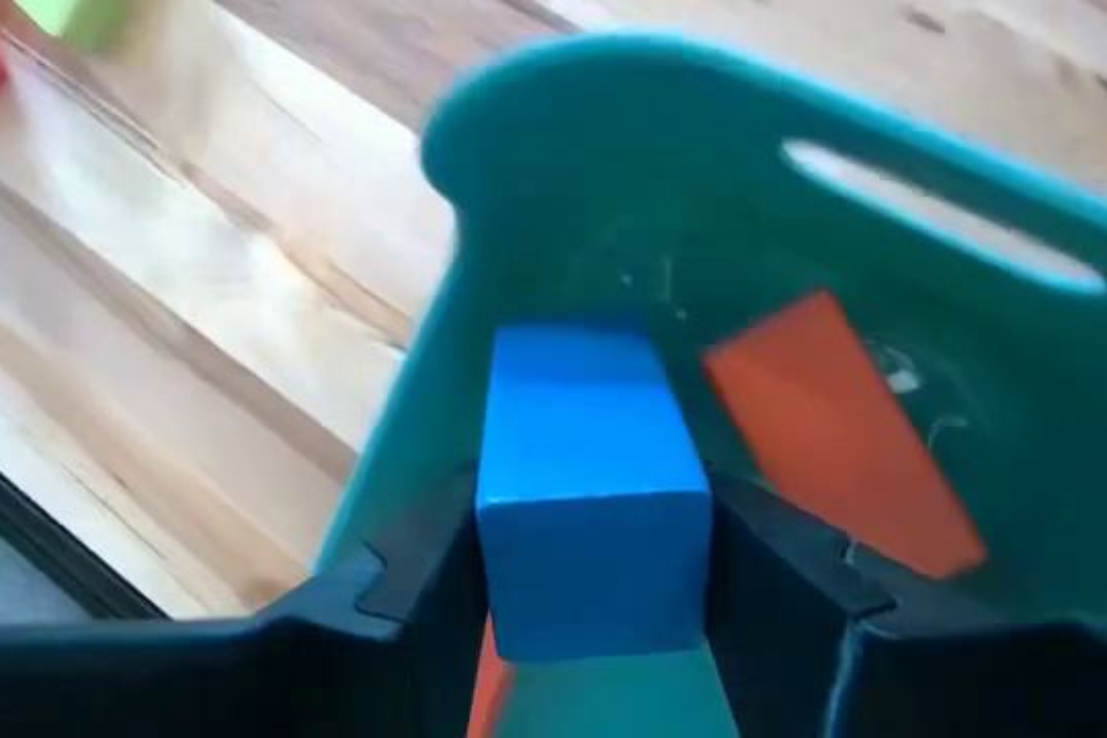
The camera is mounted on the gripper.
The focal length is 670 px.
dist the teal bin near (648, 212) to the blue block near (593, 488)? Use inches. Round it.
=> 3
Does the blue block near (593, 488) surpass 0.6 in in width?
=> yes
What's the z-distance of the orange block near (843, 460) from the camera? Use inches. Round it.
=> 5
